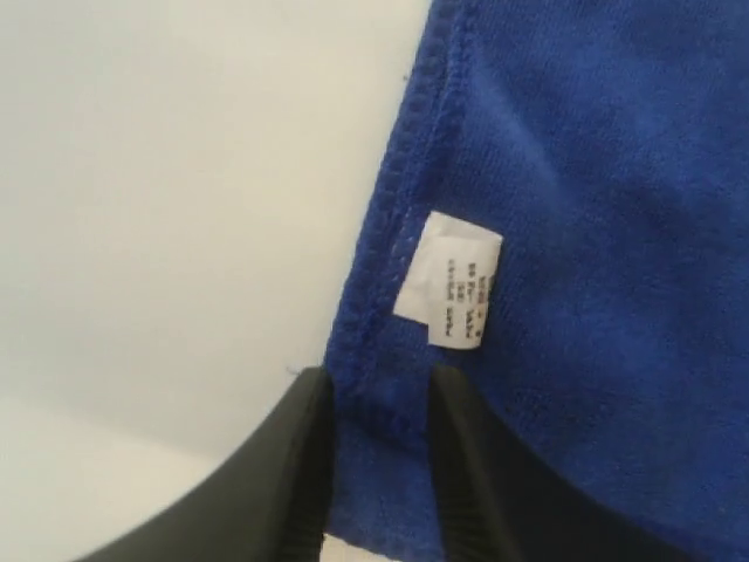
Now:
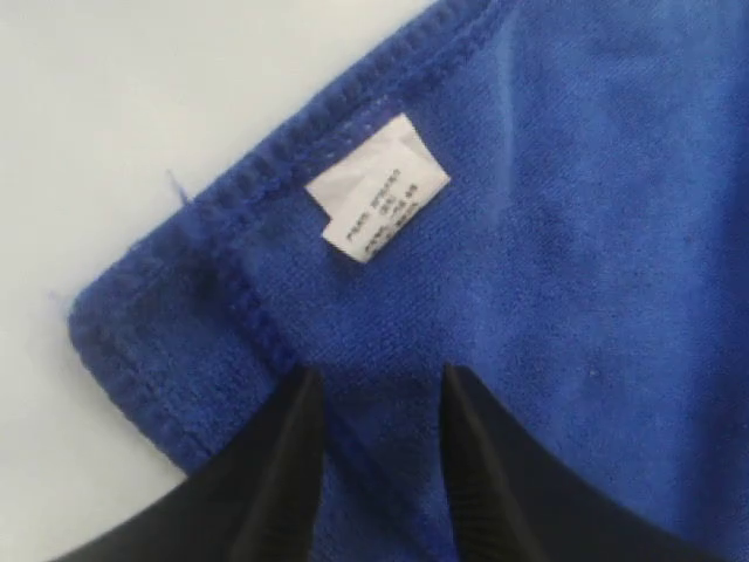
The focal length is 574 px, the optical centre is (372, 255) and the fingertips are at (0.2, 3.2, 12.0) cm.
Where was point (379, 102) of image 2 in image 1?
[408, 214]
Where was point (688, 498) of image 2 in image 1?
out of view
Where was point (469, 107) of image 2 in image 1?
[483, 171]
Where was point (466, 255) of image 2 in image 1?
[557, 289]
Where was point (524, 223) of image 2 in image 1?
[613, 215]
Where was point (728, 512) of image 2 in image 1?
out of view
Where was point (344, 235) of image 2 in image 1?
[444, 334]
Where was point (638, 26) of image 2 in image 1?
out of view
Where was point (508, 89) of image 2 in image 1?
[514, 121]
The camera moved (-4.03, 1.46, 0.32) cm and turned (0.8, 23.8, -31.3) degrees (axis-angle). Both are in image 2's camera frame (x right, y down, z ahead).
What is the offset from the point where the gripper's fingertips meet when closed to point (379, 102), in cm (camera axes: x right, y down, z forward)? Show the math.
Match in image 1: (408, 214)
Lens distortion: small
With the camera's turn undone = (408, 214) rotated by (-0.8, -23.8, 31.3) degrees = (189, 179)
Disparity in x = 189 - 379 = -190 px
Pixels from centre = 189 - 372 = -183 px
Depth = (focal length · move right - pixels from centre · move ahead) / disparity = (574 · (-4.03) - (-183) · 0.32) / (-190) = (-2313.22 - (-58.56)) / (-190) = -2254.66 / (-190) = 11.9 cm
Right of the camera = (x - centre x) · depth / focal length = (379 - 372) · 11.9 / 574 = 0.1 cm
Down from the camera = (y - centre y) · depth / focal length = (102 - 255) · 11.9 / 574 = -3.2 cm
Offset = (right, down, depth) - fingertips = (0.1, -3.2, 11.9) - (0.2, 3.2, 12.0) = (-0.1, -6.4, -0.1) cm
If I closed now, would that point be between the fingertips? no
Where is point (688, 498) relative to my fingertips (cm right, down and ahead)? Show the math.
Match in image 1: out of view, so can't triangulate
Estimated depth ≈ 17.1 cm
Right of the camera ≈ 9.3 cm
Down from the camera ≈ 7.1 cm
Offset = (right, down, depth) - fingertips = (9.3, 7.1, 17.1) - (0.2, 3.2, 12.0) = (9.1, 3.9, 5.1) cm
If I closed now, would that point be between the fingertips? no
